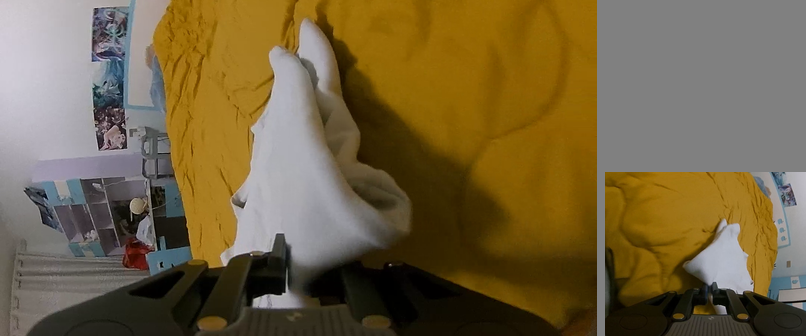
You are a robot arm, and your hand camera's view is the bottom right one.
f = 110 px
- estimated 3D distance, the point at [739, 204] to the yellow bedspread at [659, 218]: 52.9 centimeters
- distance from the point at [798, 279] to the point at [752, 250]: 207.6 centimeters
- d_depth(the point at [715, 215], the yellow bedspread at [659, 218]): 13.2 centimeters
